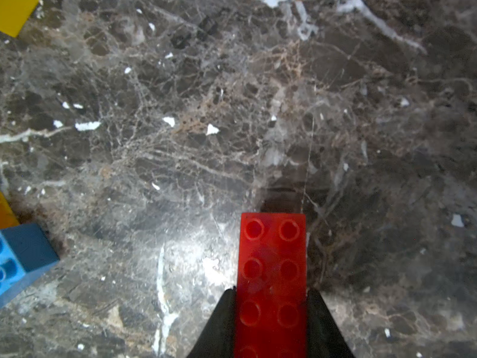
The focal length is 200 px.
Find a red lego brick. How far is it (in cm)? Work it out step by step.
Pixel: (270, 308)
Edge pixels: (237, 285), (305, 286)
Size in the image = sqrt((305 - 237)^2 + (286 - 285)^2) = 68 px
True size ≈ 2.9 cm
Depth = focal length * true size / size in the image = 200 * 2.9 / 68 = 8.5 cm
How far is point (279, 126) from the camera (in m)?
0.121
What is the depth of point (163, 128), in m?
0.129
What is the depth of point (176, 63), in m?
0.126
